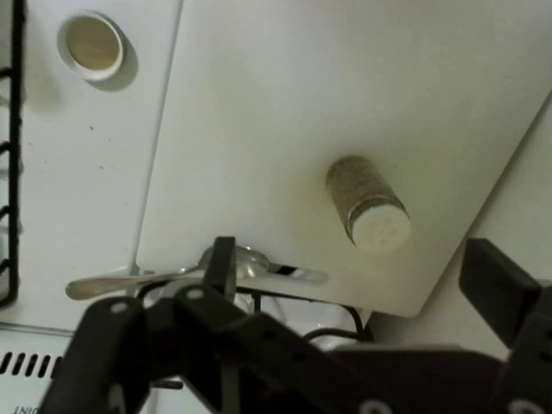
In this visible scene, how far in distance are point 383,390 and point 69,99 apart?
0.317 m

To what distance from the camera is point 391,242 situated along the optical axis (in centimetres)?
29.3

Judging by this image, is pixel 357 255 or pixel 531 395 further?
pixel 357 255

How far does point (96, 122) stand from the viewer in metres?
0.325

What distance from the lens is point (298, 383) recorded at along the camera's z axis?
0.076 meters

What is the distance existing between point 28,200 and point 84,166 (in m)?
0.060

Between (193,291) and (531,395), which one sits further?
(193,291)

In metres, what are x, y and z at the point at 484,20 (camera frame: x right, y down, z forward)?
(0.152, -0.136, 0.312)

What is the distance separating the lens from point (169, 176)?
1.144 ft

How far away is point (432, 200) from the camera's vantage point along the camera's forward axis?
1.225ft

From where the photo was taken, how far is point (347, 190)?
31.4 cm

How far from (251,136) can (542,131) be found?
0.232m

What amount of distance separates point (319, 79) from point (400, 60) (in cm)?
6.2

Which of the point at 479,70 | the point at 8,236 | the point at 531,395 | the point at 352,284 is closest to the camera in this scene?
the point at 531,395

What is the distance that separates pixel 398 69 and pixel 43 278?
359 millimetres

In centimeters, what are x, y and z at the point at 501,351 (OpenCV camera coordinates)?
(17.7, 11.4, 33.6)

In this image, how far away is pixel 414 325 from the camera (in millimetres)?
444

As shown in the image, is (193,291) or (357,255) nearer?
(193,291)

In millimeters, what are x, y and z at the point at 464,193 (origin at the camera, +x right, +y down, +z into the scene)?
(164, -12, 371)

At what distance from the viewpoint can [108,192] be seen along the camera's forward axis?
353 millimetres

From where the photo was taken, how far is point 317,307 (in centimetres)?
44.1

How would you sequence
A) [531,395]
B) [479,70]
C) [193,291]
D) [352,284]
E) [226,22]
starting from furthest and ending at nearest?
[352,284] → [479,70] → [226,22] → [193,291] → [531,395]

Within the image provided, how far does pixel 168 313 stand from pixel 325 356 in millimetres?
48
